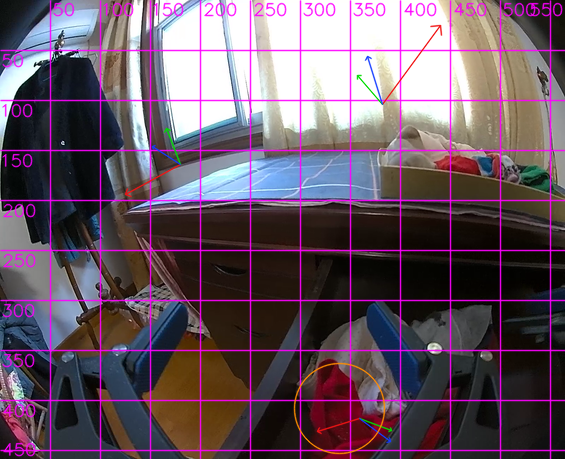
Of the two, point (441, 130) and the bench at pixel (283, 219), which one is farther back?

Point (441, 130).

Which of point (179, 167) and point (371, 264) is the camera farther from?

Point (179, 167).

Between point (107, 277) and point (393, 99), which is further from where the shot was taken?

Point (107, 277).

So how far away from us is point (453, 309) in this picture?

153mm.

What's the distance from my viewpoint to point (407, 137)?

214mm.

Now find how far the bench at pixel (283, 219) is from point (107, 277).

1117mm.

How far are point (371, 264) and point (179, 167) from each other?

1121mm.

